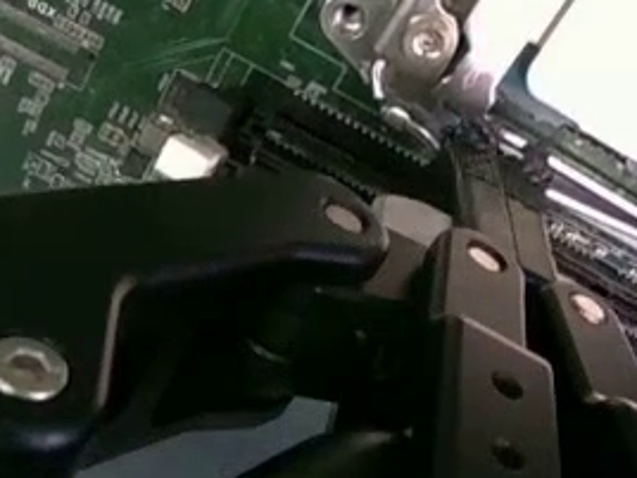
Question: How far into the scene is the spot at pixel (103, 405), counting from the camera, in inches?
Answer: 2.9 inches from the camera.

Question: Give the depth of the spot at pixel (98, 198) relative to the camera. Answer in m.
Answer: That's 0.097 metres.

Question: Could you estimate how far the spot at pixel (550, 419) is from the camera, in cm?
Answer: The spot at pixel (550, 419) sits about 8.9 centimetres away.

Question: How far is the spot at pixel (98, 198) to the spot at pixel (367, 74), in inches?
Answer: About 2.9 inches, straight-line.

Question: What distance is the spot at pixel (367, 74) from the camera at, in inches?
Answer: Somewhere near 6.3 inches.

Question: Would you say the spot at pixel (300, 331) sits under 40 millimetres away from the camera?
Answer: no

